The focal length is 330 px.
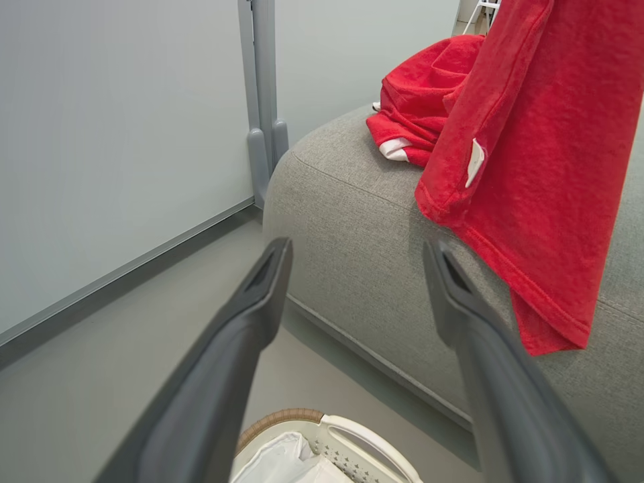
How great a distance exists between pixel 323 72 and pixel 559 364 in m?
0.740

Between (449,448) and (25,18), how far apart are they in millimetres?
751

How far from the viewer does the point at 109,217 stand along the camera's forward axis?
0.532 meters

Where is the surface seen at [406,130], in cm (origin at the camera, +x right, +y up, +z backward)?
(9.6, 12.5, -35.4)

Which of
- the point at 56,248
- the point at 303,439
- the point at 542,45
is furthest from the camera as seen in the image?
the point at 56,248

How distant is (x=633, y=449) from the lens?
0.860ft

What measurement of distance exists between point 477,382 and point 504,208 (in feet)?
0.831

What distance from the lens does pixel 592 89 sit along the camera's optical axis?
0.212 metres

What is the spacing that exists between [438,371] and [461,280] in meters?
0.331

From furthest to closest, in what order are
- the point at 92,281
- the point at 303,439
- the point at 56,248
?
1. the point at 92,281
2. the point at 56,248
3. the point at 303,439

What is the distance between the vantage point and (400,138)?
0.344 meters

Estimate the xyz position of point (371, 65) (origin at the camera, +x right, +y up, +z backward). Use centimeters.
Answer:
(14.1, 50.1, -89.1)

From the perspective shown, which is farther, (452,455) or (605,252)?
(452,455)

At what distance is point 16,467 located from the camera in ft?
1.384

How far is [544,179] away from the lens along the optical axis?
0.247 m

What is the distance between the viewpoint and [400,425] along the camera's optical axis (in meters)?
0.476

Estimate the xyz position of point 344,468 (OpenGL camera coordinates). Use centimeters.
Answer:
(2.7, -26.1, -37.4)

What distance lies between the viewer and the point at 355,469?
1.170 ft

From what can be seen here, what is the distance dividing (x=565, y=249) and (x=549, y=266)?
1.9 cm

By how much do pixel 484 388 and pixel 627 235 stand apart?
1.093ft

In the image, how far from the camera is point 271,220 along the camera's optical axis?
17.85 inches

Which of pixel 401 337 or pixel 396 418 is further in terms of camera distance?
pixel 396 418

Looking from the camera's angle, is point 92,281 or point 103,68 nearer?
point 103,68
